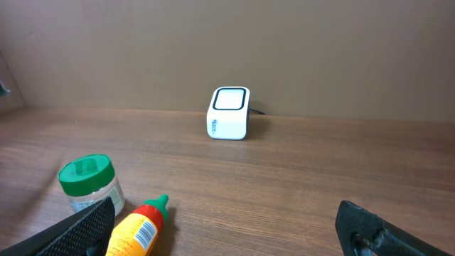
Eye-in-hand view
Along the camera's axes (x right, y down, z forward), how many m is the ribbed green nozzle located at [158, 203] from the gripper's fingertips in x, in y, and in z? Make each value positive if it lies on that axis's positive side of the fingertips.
[-0.091, 0.070, 0.219]
